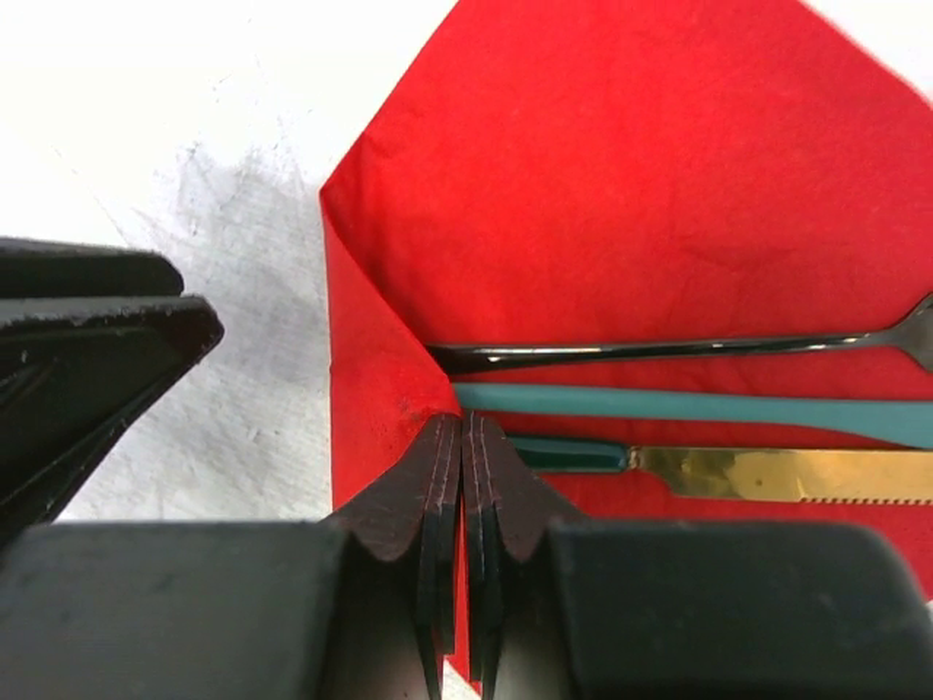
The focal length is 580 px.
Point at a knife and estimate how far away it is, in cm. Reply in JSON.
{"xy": [872, 477], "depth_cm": 14.6}
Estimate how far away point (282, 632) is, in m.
0.029
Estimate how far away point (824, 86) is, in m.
0.136
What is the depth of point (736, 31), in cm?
13.9
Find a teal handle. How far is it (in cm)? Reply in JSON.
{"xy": [892, 422], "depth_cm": 14.3}
